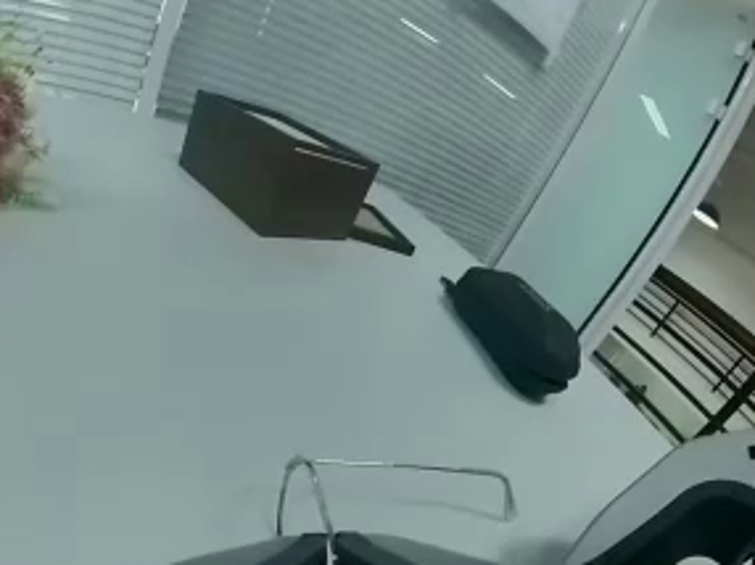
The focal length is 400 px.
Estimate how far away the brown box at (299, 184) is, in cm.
37.4
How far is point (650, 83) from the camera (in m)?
1.07
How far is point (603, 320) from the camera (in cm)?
183.7
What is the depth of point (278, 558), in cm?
9.1
